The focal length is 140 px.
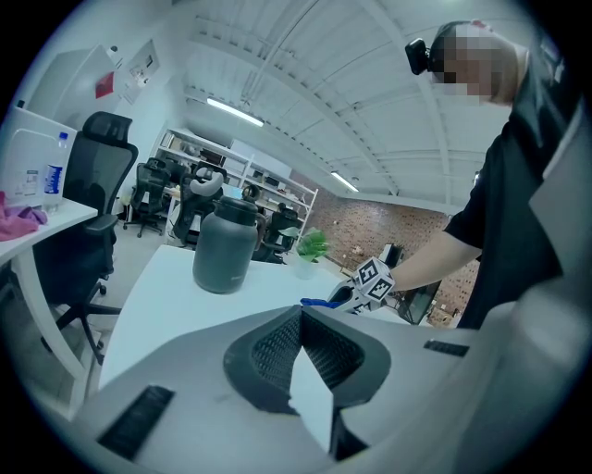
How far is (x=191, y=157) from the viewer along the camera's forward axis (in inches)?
94.50

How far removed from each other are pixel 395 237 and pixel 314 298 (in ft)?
13.975

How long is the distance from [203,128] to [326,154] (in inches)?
136.85

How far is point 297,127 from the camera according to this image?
2.732 meters

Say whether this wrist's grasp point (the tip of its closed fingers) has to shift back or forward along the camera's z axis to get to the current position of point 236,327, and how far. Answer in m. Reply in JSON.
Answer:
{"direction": "back", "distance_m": 0.040}

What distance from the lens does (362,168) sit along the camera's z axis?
3.461 meters

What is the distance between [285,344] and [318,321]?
0.089 feet

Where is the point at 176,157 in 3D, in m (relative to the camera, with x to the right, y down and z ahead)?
(-2.670, -1.697, 2.244)

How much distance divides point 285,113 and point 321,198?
347.7 cm

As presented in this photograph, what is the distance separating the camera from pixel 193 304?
21.6 cm

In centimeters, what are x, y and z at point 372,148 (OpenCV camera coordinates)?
(163.6, -191.1, 257.8)

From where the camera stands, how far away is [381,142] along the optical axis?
2272mm

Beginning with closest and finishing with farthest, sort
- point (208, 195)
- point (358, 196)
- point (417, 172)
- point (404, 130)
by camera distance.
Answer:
point (208, 195)
point (404, 130)
point (417, 172)
point (358, 196)

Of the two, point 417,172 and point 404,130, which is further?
point 417,172

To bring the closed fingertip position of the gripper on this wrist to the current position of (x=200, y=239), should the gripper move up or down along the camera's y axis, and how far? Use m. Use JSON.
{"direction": "up", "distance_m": 0.044}

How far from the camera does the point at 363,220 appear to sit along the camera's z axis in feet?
14.167

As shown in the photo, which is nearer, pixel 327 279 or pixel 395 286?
pixel 395 286

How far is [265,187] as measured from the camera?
3.284 m

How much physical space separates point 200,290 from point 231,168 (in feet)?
13.056

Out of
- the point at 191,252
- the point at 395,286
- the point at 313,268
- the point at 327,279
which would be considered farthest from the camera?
the point at 327,279

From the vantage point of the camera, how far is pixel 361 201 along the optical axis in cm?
451.0

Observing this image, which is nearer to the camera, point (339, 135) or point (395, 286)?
point (395, 286)

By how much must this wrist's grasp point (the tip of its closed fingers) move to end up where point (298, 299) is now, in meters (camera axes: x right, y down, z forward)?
(-0.007, 0.141, 0.288)

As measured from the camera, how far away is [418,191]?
3188mm

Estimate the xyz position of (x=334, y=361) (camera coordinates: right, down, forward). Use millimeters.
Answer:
(22, 78, 67)

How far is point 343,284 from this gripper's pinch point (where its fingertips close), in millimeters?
329

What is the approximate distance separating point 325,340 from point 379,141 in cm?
337.7
